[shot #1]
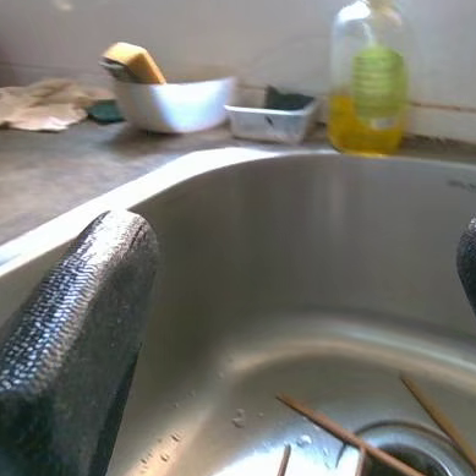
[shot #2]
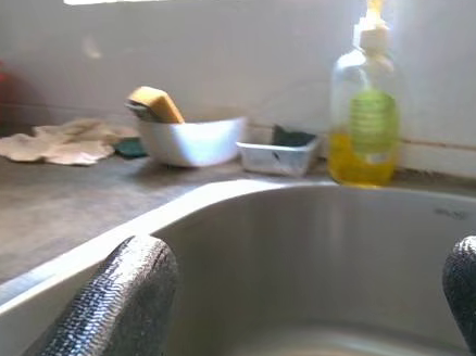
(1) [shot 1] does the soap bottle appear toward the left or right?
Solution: right
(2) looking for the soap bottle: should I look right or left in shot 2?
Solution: right
